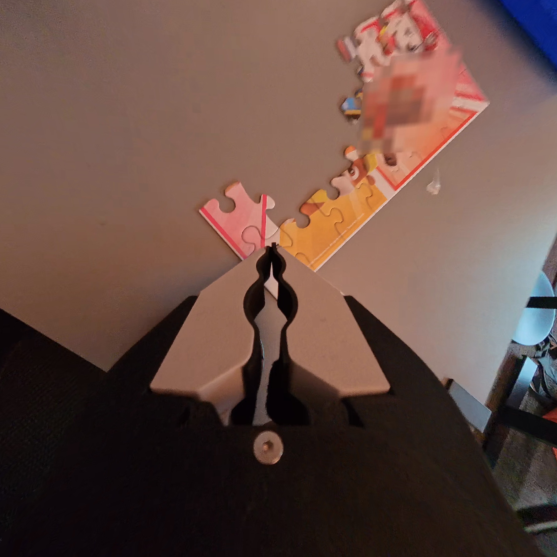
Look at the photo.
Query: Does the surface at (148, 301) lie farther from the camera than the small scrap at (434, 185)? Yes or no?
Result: no
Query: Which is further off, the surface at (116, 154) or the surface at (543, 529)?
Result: surface at (543, 529)
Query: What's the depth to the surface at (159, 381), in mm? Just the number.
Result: 65
